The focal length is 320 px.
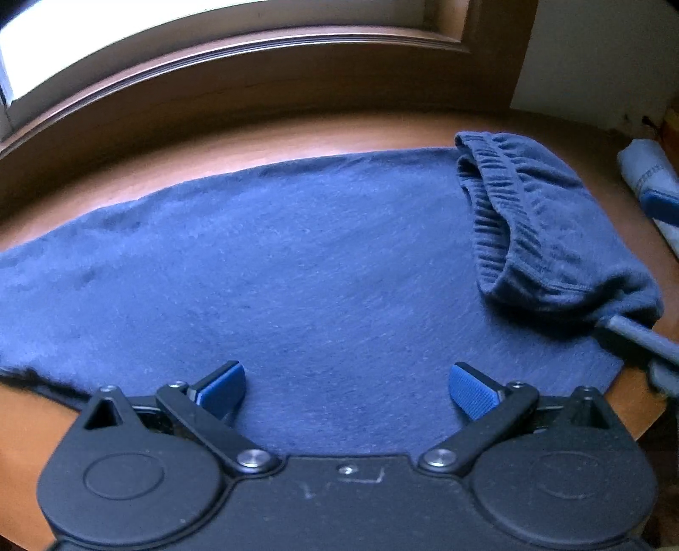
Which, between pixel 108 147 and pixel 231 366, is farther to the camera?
pixel 108 147

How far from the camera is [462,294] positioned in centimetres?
16.7

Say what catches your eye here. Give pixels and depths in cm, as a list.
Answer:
- wooden table [381,139]: 26.9 cm

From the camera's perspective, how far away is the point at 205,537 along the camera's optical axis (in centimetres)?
3.4

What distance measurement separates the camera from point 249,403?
133mm

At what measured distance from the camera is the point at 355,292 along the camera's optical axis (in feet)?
0.550

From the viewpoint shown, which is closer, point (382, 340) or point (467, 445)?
point (467, 445)

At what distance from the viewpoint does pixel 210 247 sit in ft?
0.598

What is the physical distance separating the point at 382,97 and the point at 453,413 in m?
0.338

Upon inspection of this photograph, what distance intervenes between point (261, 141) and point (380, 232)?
16.1cm

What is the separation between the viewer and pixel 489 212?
0.188 meters

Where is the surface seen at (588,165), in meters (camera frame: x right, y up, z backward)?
(0.312, 0.154, -0.289)

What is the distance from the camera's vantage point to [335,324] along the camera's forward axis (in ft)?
0.513

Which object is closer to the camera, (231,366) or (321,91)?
(231,366)

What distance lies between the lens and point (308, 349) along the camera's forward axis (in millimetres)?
148

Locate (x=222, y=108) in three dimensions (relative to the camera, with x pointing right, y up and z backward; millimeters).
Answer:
(-134, 193, -284)

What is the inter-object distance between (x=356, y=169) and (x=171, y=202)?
0.144 metres

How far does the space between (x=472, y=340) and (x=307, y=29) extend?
14.63 inches
